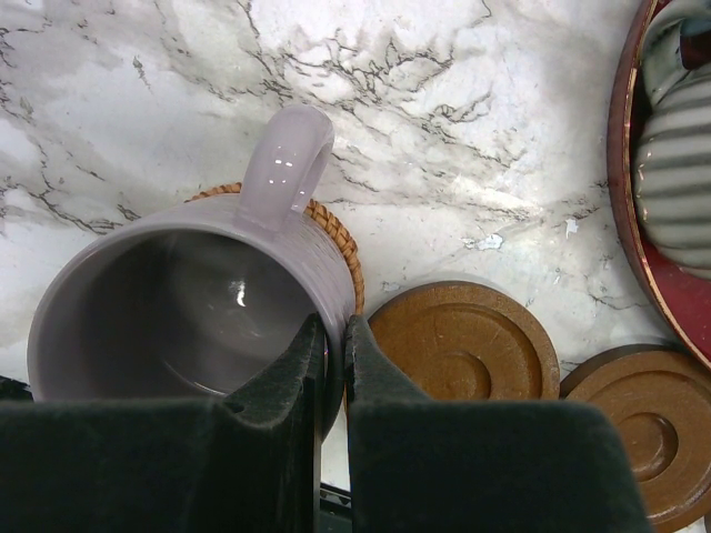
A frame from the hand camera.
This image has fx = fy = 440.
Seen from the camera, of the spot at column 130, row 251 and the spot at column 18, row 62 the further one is the spot at column 18, row 62.
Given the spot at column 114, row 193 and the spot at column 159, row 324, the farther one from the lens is the spot at column 114, row 193.
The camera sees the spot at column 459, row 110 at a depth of 20.6 cm.
